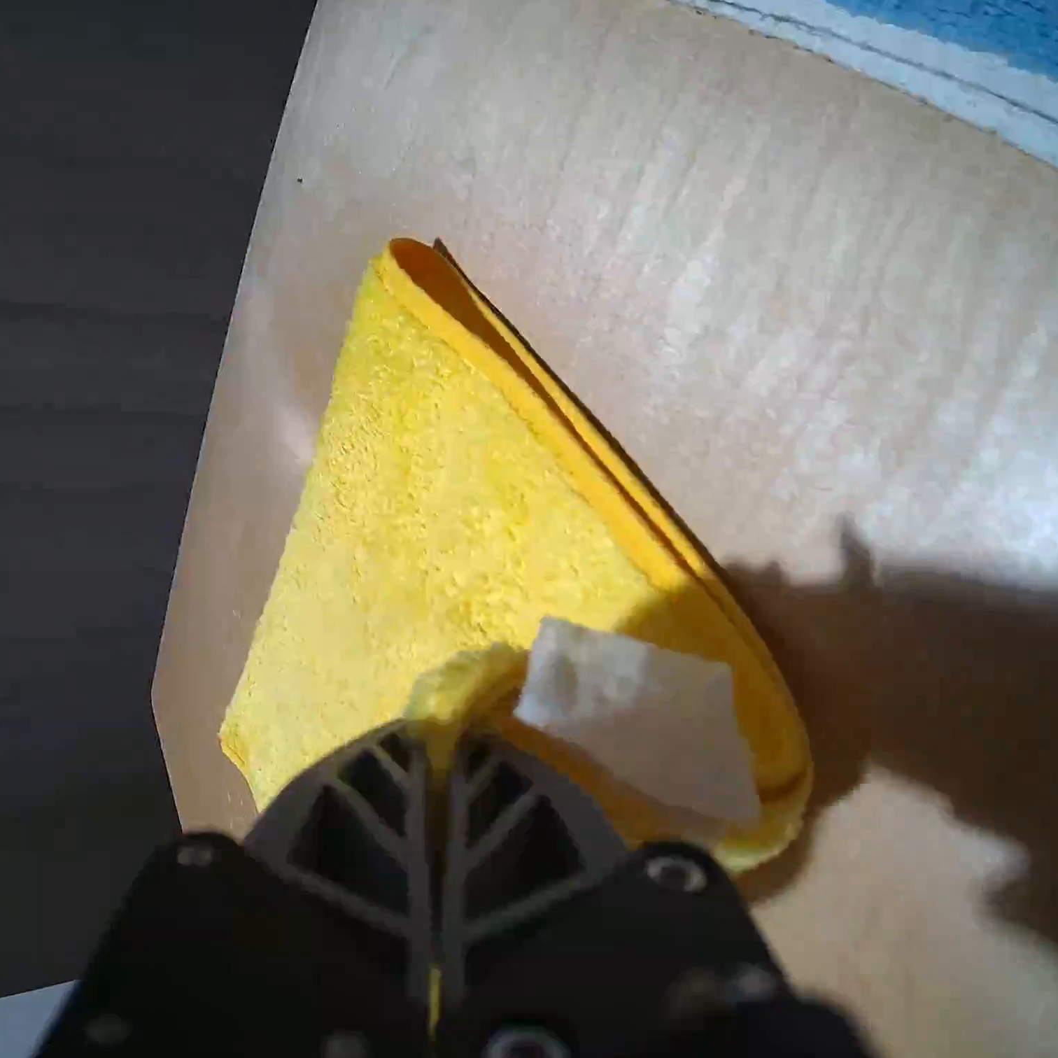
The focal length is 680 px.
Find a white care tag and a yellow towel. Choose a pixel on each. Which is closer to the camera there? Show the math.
White care tag: pixel (642, 708), depth ≈ 11.4 cm
Yellow towel: pixel (467, 506), depth ≈ 20.5 cm
Depths: 11.4 < 20.5
Closer: white care tag
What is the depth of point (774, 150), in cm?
12.8
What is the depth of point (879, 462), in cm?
11.7
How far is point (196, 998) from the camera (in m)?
0.056
